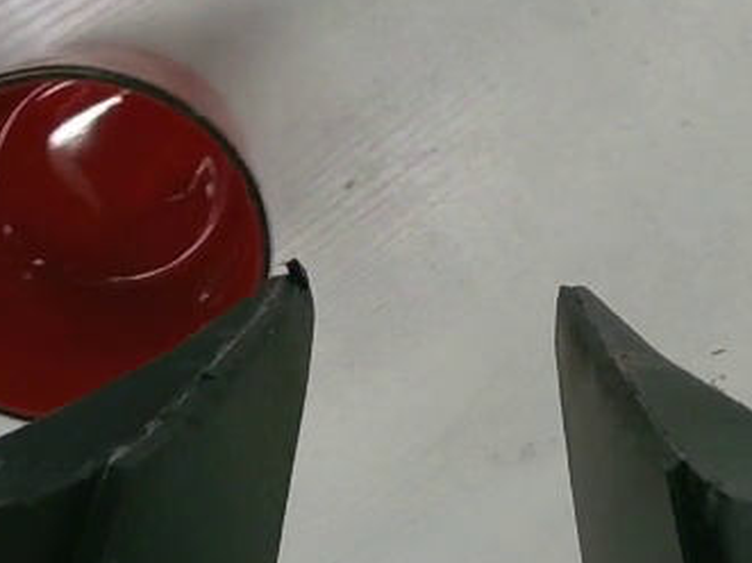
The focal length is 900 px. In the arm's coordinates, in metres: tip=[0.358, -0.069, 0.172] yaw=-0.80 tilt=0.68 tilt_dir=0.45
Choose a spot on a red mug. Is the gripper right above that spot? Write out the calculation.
Red mug: at (67, 216)
Spot straight below the gripper: (336, 136)
Gap right in the picture ~ -0.085 m
Gap up in the picture ~ -0.022 m
Picture right, in the arm's axes = (cos(yaw), sin(yaw)) = (cos(-0.80), sin(-0.80)) = (0.697, -0.717)
Picture up, in the arm's axes = (-sin(yaw), cos(yaw)) = (0.717, 0.697)
Move = gap right * picture right + gap up * picture up = -0.085 * (0.697, -0.717) + (-0.022) * (0.717, 0.697) = (-0.075, 0.046) m
Target = tip + move = (0.358, -0.069) + (-0.075, 0.046) = (0.283, -0.023) m
Distance to move = sqrt((-0.075)**2 + 0.046**2) = 0.088 m
Lined up (within 0.02 m)? 0.088 >= 0.02, so no
